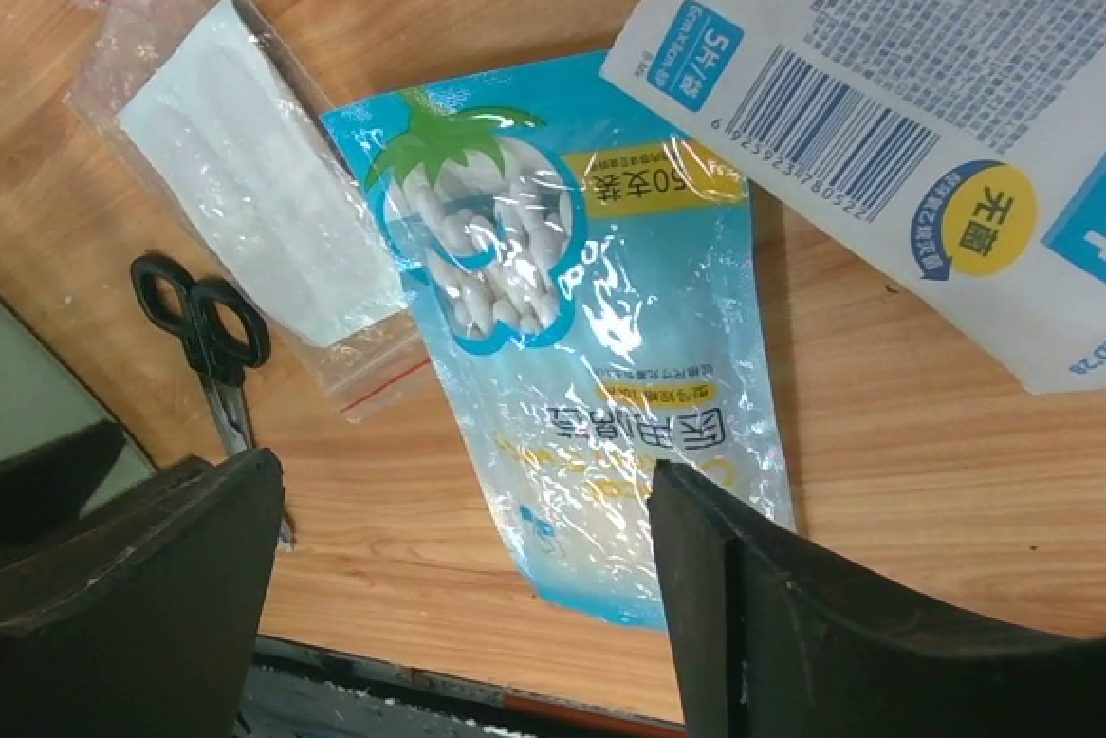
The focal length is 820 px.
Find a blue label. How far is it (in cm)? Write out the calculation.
Location: (700, 40)
Edges: (670, 94), (716, 14)
Apparent size = √((716 − 670)² + (94 − 14)²) = 92 px
True size ≈ 1.4 cm
Distance from the camera = focal length × true size ÷ apparent size = 820 × 1.4 ÷ 92 = 12.5 cm
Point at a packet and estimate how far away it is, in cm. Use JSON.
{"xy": [560, 215], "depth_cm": 16.8}
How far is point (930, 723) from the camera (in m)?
0.052
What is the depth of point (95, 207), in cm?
29.2
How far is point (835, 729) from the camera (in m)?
0.067
